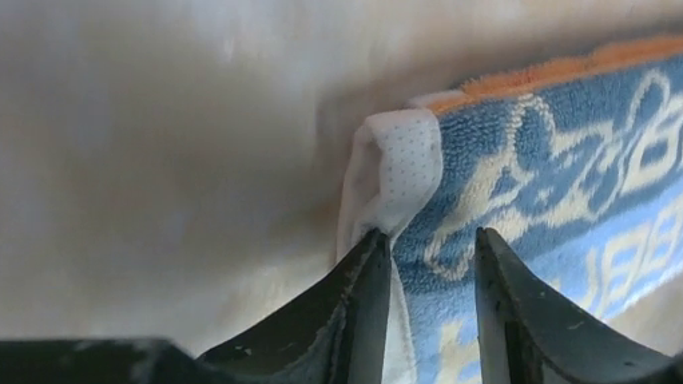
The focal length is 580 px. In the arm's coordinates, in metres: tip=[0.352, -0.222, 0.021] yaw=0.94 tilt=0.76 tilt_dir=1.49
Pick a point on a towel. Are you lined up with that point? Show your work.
Towel: at (579, 151)
Where the gripper would land if it went straight down: (429, 243)
Offset right in the picture ≈ 0.059 m
Offset up in the picture ≈ 0.008 m
Picture right, in the arm's axes = (cos(yaw), sin(yaw)) = (cos(0.94), sin(0.94)) = (0.590, 0.808)
Picture up, in the arm's axes = (-sin(yaw), cos(yaw)) = (-0.808, 0.590)
Move = offset right * picture right + offset up * picture up = 0.059 * (0.590, 0.808) + 0.008 * (-0.808, 0.590) = (0.028, 0.052) m
New position = tip + move = (0.352, -0.222) + (0.028, 0.052) = (0.380, -0.170) m
Length of the move = sqrt(0.028^2 + 0.052^2) = 0.059 m
Lined up (within 0.02 m)? 0.059 >= 0.02, so no
